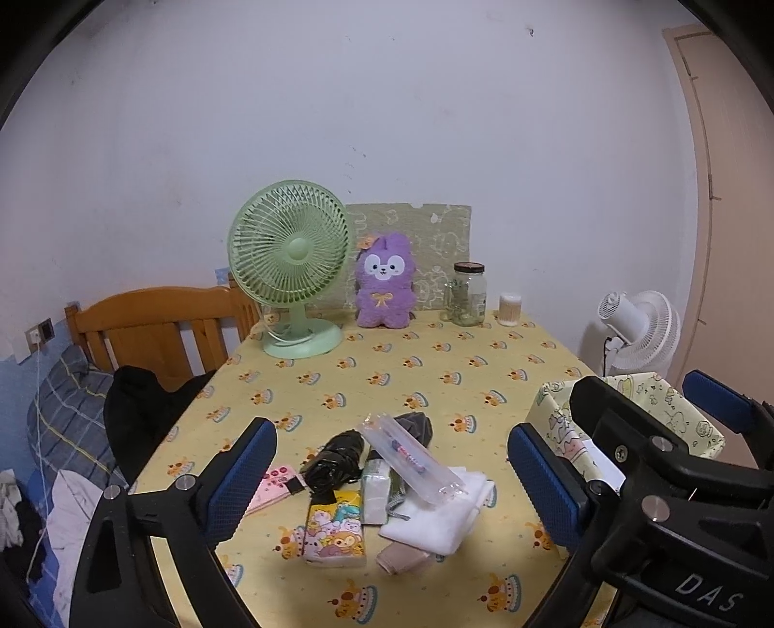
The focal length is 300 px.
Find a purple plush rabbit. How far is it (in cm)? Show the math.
Location: (386, 280)
Endpoints: (356, 281), (413, 280)
Apparent size = sqrt((413 - 356)^2 + (281 - 280)^2) = 57 px
Actual size ≈ 13.2 cm
Depth = focal length * actual size / apparent size = 300 * 13.2 / 57 = 69.5 cm
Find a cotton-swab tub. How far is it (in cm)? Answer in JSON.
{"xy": [511, 309], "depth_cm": 66.5}
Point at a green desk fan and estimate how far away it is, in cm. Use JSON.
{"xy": [290, 261], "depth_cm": 43.7}
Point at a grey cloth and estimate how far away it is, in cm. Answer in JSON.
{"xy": [416, 425], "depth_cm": 29.3}
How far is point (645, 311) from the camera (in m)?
0.639
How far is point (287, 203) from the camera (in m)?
0.415
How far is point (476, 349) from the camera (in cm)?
56.7
